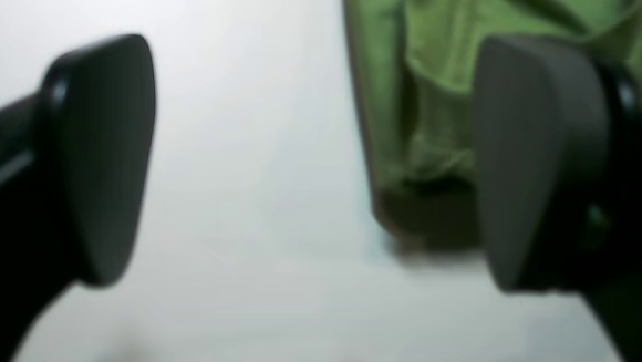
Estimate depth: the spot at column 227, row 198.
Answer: It's roughly 205 mm from the lens.
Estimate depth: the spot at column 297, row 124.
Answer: It's roughly 215 mm from the lens.
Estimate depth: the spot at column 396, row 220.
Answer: It's roughly 221 mm from the lens.
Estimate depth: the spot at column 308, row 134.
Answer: It's roughly 216 mm from the lens.
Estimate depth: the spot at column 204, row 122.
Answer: It's roughly 206 mm from the lens.
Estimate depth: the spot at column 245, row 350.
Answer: It's roughly 201 mm from the lens.
